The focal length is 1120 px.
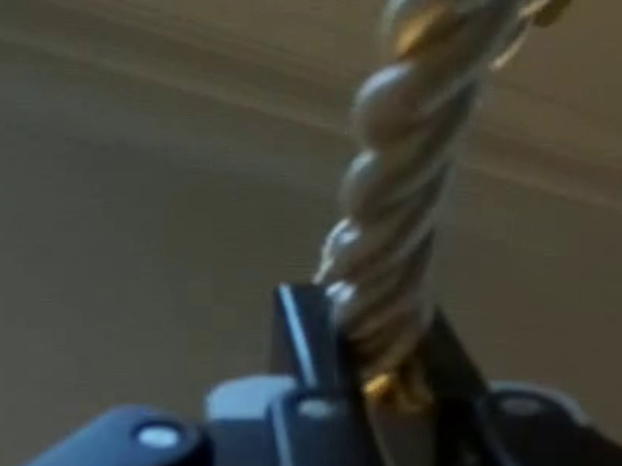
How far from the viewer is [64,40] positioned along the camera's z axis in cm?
148.3

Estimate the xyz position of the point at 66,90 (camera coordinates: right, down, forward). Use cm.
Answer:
(-32.7, -19.0, 146.5)

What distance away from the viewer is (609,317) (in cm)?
184.9

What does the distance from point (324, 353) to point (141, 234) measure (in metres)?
1.299

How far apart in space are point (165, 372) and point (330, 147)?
0.490m

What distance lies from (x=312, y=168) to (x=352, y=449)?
1531 mm

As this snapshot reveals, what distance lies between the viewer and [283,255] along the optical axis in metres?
1.540

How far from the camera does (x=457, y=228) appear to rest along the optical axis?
1779 mm

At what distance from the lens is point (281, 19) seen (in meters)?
1.575

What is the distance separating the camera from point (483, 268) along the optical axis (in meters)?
1.760

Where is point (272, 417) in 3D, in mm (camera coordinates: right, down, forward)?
(-5, 21, 128)

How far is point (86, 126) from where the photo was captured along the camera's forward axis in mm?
1457

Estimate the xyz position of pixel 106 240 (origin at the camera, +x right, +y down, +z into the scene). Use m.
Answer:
(-0.258, 0.009, 1.389)

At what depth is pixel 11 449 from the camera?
3.907ft

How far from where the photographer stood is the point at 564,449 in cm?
12.2
